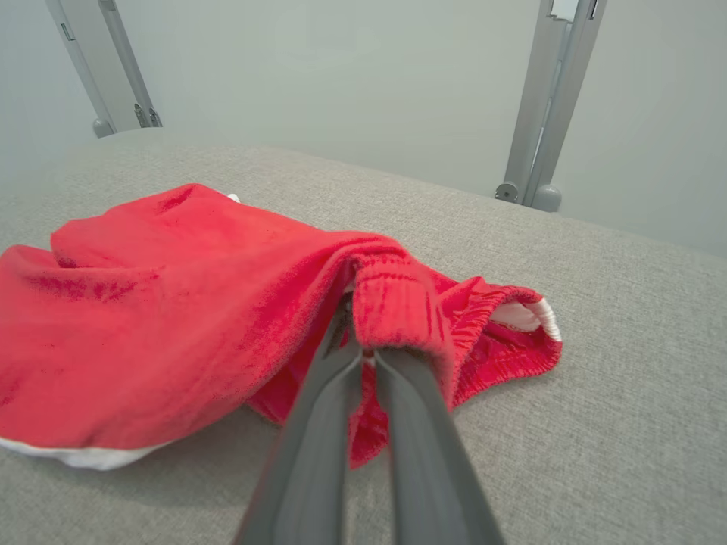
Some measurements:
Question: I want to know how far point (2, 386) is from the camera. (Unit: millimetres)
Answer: 166 millimetres

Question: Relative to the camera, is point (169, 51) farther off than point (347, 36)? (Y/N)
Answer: Y

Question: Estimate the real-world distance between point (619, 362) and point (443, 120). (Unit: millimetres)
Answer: 483 millimetres

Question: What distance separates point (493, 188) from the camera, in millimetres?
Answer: 609 millimetres

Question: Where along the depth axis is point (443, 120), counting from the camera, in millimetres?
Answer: 583 millimetres

